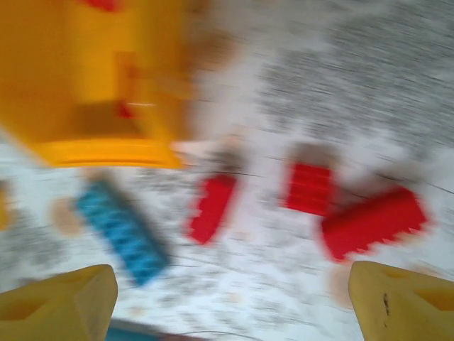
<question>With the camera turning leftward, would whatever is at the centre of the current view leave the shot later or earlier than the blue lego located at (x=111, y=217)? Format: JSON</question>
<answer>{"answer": "earlier"}</answer>
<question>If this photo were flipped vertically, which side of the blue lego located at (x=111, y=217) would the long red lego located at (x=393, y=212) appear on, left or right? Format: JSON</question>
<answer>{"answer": "right"}</answer>
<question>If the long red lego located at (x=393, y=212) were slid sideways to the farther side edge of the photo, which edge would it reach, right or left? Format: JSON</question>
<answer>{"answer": "left"}</answer>
